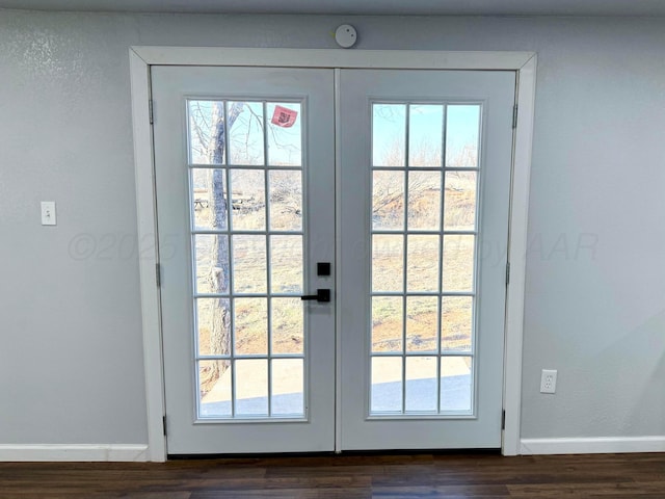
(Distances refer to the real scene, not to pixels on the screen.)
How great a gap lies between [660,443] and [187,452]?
8.29ft

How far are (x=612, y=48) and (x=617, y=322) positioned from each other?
1372 mm

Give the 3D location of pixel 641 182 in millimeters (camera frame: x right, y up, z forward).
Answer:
(1557, 337, 1944)

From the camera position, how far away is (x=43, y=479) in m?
1.90

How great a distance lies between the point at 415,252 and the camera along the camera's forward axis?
195 centimetres

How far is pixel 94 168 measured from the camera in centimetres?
189

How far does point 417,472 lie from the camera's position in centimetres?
193

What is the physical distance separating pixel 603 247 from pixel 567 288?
0.27 m

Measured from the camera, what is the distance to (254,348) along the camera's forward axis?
200 cm

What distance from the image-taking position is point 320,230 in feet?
6.35

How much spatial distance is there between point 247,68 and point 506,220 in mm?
1472

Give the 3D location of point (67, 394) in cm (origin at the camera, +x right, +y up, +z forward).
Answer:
(-137, -75, 199)

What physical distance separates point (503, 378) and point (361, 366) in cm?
75

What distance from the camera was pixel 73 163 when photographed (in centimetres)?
188

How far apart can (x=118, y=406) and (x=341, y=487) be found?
3.94 feet

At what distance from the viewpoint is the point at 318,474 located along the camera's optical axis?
75.6 inches

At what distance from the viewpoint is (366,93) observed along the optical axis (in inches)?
73.1

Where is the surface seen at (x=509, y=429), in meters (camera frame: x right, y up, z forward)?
(0.94, -0.96, 2.05)
